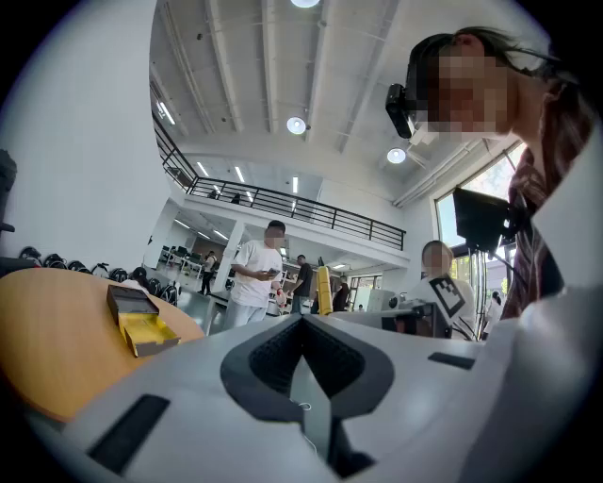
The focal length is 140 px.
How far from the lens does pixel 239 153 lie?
5.017 metres

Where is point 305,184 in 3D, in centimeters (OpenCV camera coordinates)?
(18.3, -272.6, 612.3)

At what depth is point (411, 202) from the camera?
449.8 centimetres

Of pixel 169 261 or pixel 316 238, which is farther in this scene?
pixel 169 261

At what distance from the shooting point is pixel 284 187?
6672mm

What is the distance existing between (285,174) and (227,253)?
4.121 meters

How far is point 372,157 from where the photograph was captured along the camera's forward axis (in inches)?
179.49

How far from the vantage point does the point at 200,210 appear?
4.076 meters

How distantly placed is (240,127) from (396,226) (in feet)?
24.171

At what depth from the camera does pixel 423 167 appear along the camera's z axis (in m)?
3.407

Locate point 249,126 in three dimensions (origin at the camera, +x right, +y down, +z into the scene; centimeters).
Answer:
(-215.7, -485.3, 466.6)

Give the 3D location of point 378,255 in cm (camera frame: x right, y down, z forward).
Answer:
(239.2, 32.8, 411.9)

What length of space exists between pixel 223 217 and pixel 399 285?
626.2 centimetres

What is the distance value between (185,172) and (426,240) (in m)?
8.608

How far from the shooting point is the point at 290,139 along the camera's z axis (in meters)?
4.950

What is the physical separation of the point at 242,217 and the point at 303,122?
3.245 meters

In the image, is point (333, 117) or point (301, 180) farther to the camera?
point (301, 180)

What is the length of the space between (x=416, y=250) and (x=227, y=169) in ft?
28.471

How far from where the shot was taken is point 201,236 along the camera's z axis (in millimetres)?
7229

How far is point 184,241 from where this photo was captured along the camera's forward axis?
252.51 inches

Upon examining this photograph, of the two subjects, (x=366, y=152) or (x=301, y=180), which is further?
(x=301, y=180)
